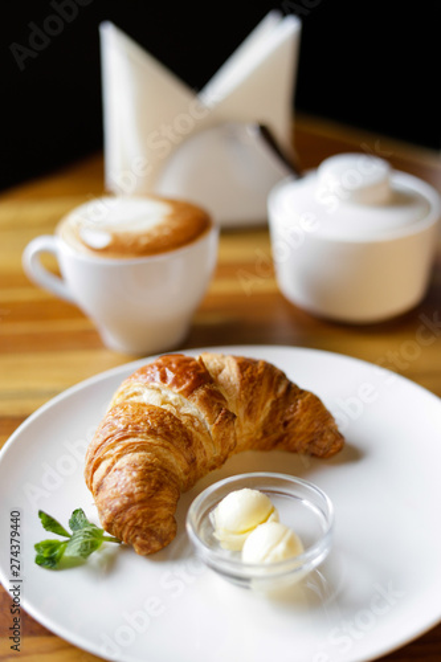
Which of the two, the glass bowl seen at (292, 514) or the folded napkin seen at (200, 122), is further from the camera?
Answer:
the folded napkin
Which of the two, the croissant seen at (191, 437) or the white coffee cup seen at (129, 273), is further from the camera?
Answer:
the white coffee cup
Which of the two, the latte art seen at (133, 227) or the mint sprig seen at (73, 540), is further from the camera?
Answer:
the latte art
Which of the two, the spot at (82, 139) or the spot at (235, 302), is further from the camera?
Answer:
the spot at (82, 139)
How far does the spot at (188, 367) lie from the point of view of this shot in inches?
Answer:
24.4 in
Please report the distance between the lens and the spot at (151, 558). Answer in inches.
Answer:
22.2 in
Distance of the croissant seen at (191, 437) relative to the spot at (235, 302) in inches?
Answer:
8.3 in
